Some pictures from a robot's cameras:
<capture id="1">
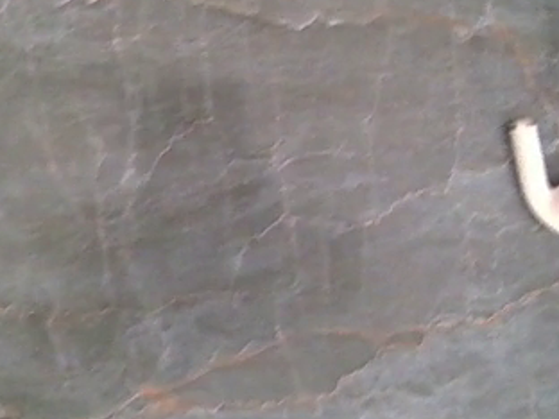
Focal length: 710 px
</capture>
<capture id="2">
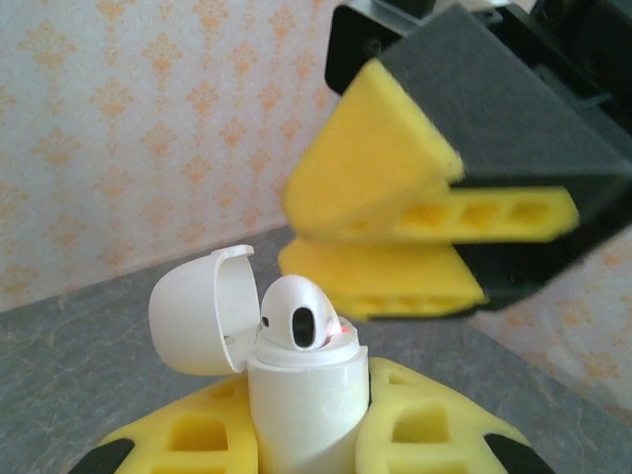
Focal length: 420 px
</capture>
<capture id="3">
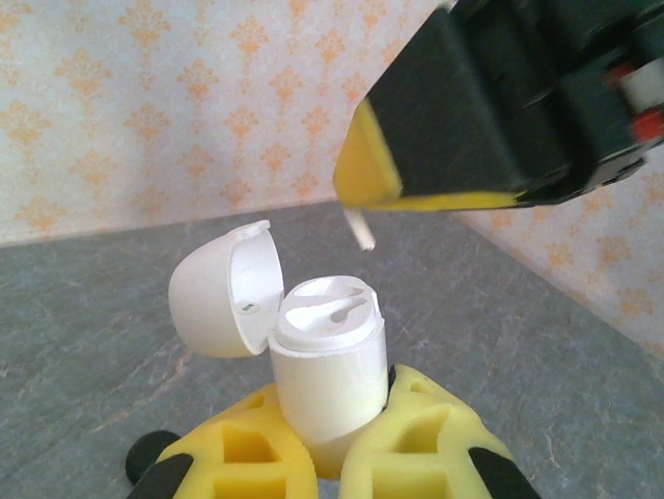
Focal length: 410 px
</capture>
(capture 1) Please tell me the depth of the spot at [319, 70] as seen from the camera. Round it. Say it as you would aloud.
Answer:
Seventeen centimetres
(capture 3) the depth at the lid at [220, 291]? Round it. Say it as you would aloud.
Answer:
Six centimetres
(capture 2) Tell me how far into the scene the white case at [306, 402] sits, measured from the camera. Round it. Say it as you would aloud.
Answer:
Six centimetres
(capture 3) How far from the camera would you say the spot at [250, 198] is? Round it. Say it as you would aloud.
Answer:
Seventy-four centimetres
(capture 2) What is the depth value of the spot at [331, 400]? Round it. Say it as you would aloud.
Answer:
Six centimetres
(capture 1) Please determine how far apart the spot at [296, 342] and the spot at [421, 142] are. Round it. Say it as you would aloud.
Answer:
Six centimetres
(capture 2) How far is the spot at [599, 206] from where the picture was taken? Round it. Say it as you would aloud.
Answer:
Nine centimetres
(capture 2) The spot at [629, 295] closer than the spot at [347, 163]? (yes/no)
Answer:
No
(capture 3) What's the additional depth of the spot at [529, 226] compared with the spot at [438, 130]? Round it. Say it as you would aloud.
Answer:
Seventy centimetres
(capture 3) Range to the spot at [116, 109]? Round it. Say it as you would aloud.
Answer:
Fifty-four centimetres
